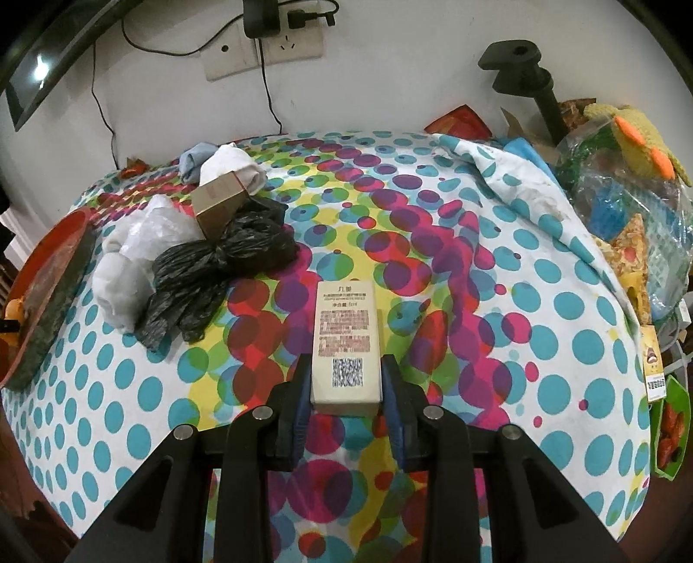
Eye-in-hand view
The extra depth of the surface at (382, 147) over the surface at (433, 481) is 230 mm.
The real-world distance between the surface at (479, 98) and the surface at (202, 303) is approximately 392 mm.
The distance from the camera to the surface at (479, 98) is 250 mm.
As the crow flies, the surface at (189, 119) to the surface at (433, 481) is 490 mm.
